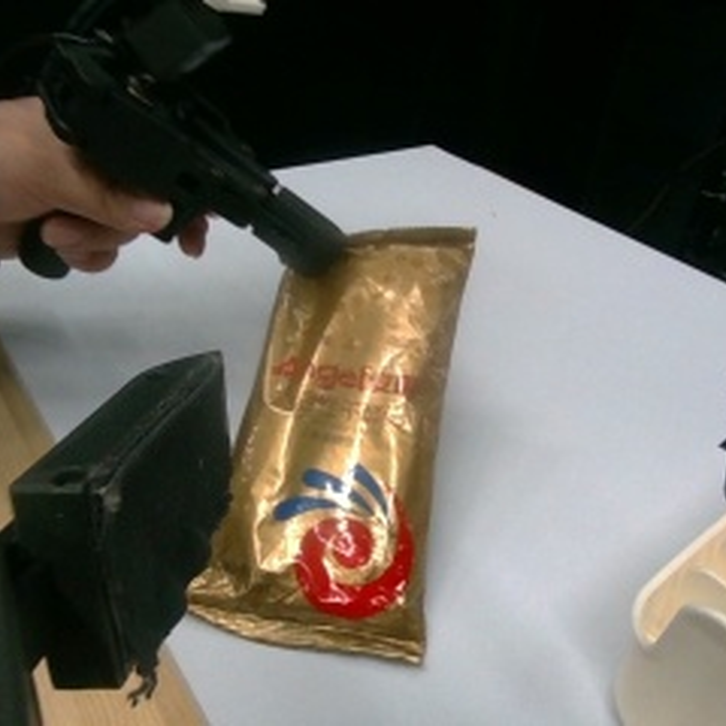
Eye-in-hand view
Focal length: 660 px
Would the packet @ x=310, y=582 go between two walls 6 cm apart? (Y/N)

N

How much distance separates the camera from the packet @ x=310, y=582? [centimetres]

24.8 cm

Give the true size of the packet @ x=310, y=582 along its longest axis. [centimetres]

17.9 cm

